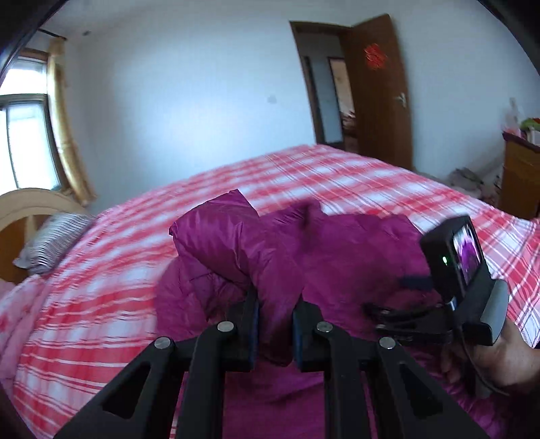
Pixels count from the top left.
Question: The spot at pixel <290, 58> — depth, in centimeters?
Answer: 171.3

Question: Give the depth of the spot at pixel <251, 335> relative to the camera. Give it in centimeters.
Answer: 7.5

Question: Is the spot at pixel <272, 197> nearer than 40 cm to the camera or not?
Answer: Nope

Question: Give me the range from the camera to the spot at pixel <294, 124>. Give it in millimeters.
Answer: 2122

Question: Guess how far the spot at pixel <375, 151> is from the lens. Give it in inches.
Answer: 91.2

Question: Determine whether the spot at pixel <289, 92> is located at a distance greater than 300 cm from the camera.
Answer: Nope

